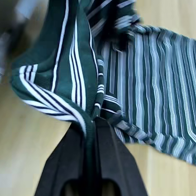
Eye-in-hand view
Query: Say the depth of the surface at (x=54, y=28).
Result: The depth is 128 millimeters.
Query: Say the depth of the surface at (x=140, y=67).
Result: The depth is 275 millimeters.
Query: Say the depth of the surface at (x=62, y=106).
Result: The depth is 81 millimeters.
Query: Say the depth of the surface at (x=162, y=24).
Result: The depth is 346 millimeters.
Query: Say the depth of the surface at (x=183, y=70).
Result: The depth is 309 millimeters.
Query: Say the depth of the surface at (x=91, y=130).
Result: The depth is 71 millimeters.
